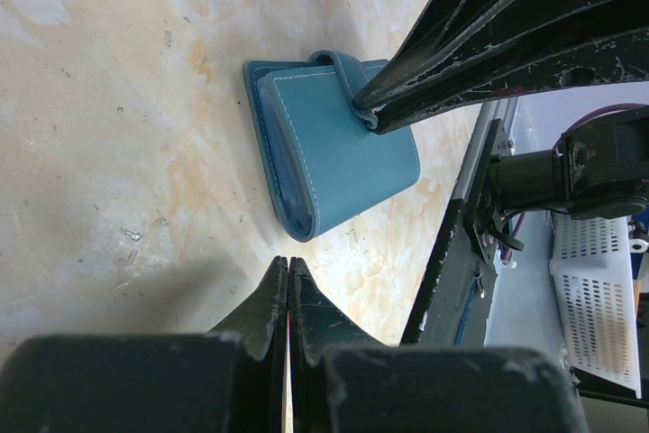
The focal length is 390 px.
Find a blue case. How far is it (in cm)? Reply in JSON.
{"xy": [339, 167], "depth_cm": 17.2}
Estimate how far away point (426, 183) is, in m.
0.309
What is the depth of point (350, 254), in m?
0.218
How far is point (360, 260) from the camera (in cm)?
22.6
